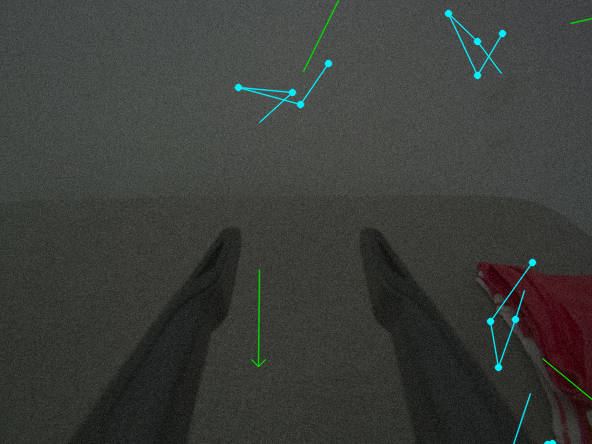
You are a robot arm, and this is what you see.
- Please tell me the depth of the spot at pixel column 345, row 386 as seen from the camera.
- 22.2 centimetres
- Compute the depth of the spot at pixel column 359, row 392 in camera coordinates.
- 21.9 centimetres
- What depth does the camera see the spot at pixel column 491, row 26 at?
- 49.8 centimetres
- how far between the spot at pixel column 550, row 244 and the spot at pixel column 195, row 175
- 67.2 centimetres
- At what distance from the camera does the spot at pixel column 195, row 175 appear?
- 71.8 centimetres
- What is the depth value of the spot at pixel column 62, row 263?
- 36.7 centimetres
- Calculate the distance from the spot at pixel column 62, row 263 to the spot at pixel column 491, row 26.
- 74.9 centimetres
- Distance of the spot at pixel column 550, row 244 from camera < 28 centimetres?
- no
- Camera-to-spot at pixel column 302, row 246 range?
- 36.4 centimetres
